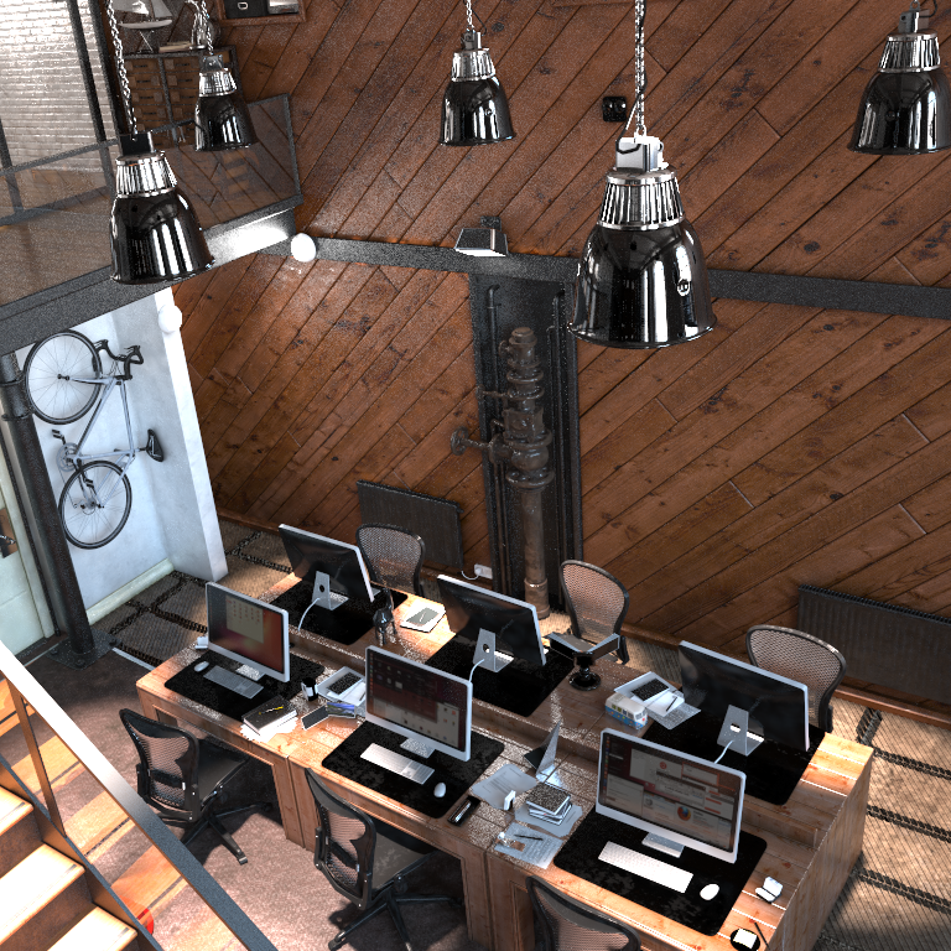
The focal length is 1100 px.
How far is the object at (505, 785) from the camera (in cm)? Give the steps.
Edges: (470, 790), (536, 781)
True size ≈ 36.3 cm
Apparent size = √((536 - 470)² + (790 - 781)²) = 67 px
Distance from the camera = focal length · true size / apparent size = 1100 · 36.3 / 67 = 596.0 cm
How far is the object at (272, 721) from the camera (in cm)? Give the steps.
Edges: (244, 736), (294, 705)
True size ≈ 35.7 cm
Apparent size = √((294 - 244)² + (736 - 705)²) = 59 px
Distance from the camera = focal length · true size / apparent size = 1100 · 35.7 / 59 = 665.6 cm
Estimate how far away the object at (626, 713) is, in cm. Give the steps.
Edges: (606, 699), (647, 720)
True size ≈ 27.0 cm
Apparent size = √((647 - 606)² + (720 - 699)²) = 46 px
Distance from the camera = focal length · true size / apparent size = 1100 · 27.0 / 46 = 645.7 cm
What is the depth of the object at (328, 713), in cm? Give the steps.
Edges: (301, 719), (356, 707)
True size ≈ 34.2 cm
Apparent size = √((356 - 301)² + (719 - 707)²) = 56 px
Distance from the camera = focal length · true size / apparent size = 1100 · 34.2 / 56 = 671.8 cm
